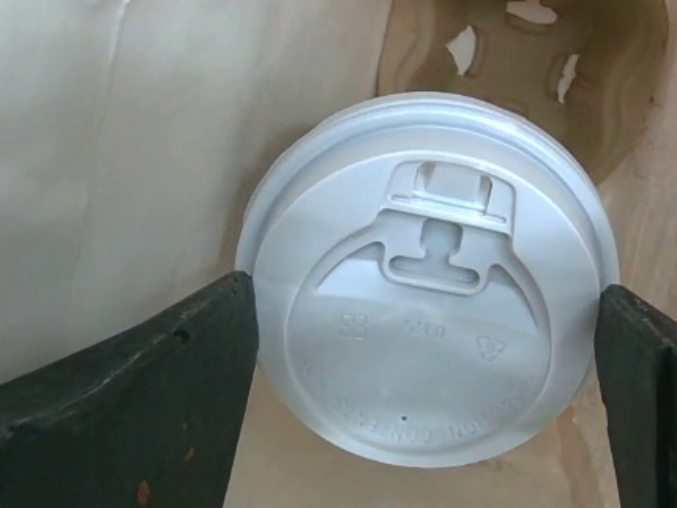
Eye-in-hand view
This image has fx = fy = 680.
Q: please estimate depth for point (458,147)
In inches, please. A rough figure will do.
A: About 5 inches
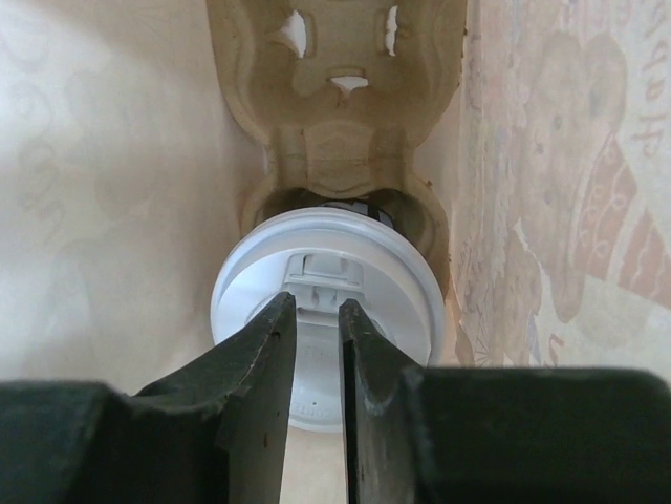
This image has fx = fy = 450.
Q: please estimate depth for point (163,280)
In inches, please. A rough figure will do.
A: About 10 inches
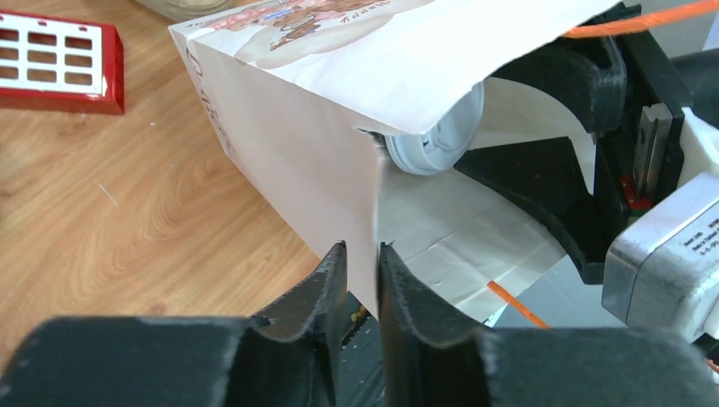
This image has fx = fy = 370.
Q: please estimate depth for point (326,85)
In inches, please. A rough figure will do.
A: About 5 inches
